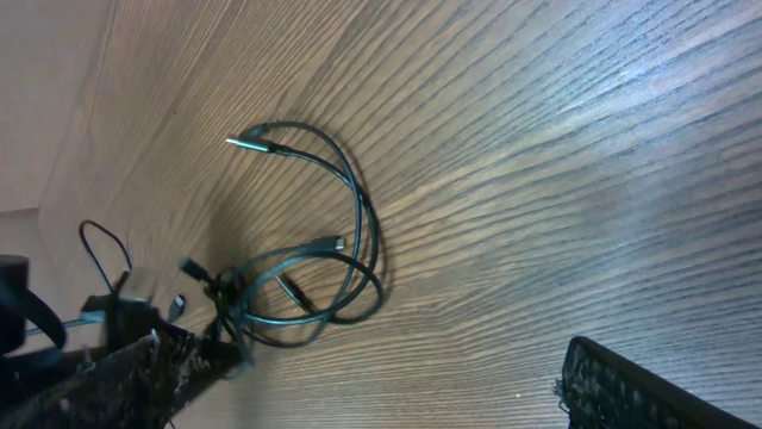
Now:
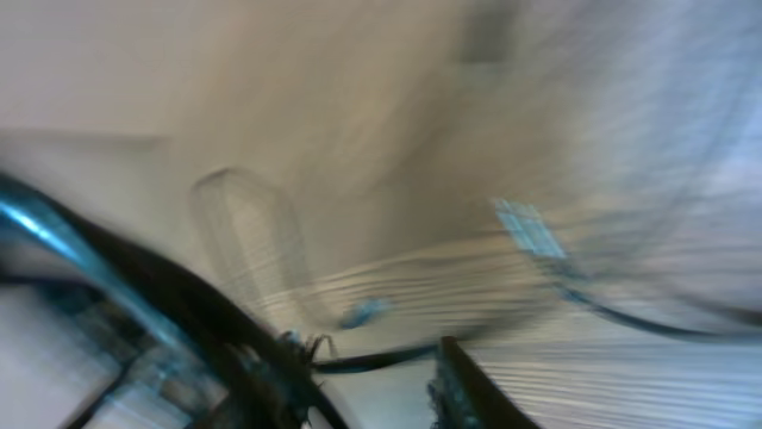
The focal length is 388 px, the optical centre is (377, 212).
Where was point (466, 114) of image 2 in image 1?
[230, 212]
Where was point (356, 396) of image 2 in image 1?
[214, 401]
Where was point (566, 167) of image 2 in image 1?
[275, 247]
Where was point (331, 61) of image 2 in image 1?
[156, 164]
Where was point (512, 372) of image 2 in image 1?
[279, 366]
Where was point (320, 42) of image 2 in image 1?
[147, 149]
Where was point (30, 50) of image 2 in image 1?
out of view
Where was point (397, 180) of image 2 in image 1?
[206, 250]
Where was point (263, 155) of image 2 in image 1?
[125, 226]
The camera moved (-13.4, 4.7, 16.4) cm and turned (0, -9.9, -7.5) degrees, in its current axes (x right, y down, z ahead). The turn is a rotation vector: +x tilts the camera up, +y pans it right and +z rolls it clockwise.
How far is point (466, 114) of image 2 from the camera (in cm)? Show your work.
Match in image 1: (230, 212)
Lens distortion: small
With the camera's turn undone = (230, 212) rotated by (0, 9.9, 7.5) degrees = (304, 198)
Parallax in x = 304 - 466 = -162 px
Pixels from centre = 304 - 377 = -73 px
Depth = (focal length * move right - pixels from centre * move ahead) / parallax = (388 * (-13.4) - (-73) * 16.4) / (-162) = (-5199.2 - (-1197.2)) / (-162) = -4002 / (-162) = 24.7 cm
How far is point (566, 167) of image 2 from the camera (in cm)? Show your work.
Match in image 1: (275, 247)
Lens distortion: small
With the camera's turn undone = (275, 247) rotated by (0, 9.9, 7.5) degrees = (340, 237)
Parallax in x = 340 - 566 = -226 px
Pixels from centre = 340 - 377 = -37 px
Depth = (focal length * move right - pixels from centre * move ahead) / parallax = (388 * (-13.4) - (-37) * 16.4) / (-226) = (-5199.2 - (-606.8)) / (-226) = -4592.4 / (-226) = 20.3 cm
